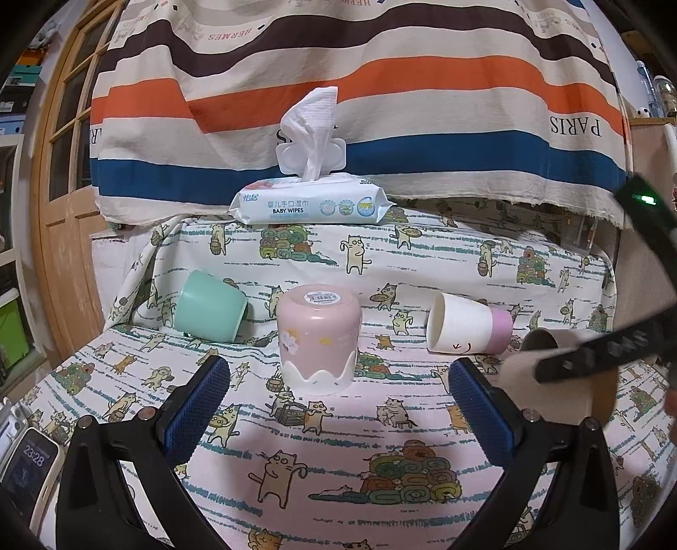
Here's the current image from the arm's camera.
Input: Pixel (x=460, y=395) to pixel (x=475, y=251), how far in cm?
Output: Around 30.5 centimeters.
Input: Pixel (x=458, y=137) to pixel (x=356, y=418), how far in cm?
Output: Around 41.2 centimeters.
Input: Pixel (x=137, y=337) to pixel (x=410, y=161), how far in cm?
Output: Around 50.9 centimeters.
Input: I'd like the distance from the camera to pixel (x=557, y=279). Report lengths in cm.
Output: Depth: 34.7 centimeters.
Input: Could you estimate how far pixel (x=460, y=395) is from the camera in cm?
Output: About 9.5 centimeters from the camera.
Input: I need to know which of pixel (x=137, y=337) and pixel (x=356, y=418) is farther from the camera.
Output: Pixel (x=137, y=337) is further.
